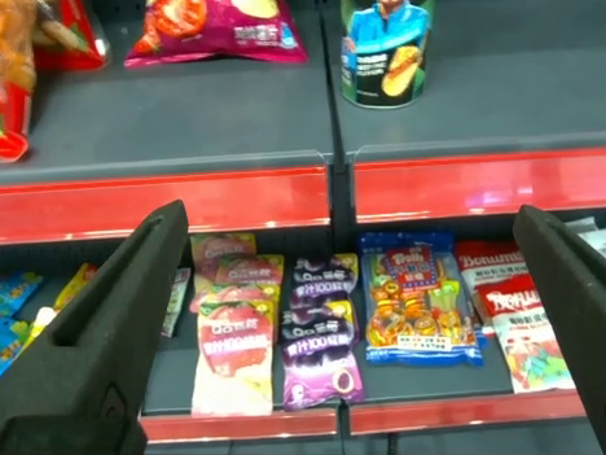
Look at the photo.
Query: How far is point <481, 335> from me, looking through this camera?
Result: 606 millimeters.
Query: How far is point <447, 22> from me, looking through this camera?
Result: 428 millimeters.
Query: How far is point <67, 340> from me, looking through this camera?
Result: 81 millimeters.
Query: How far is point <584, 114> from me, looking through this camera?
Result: 284 millimeters.
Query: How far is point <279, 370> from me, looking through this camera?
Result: 598 millimeters.
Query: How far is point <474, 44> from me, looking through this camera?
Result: 386 millimeters.
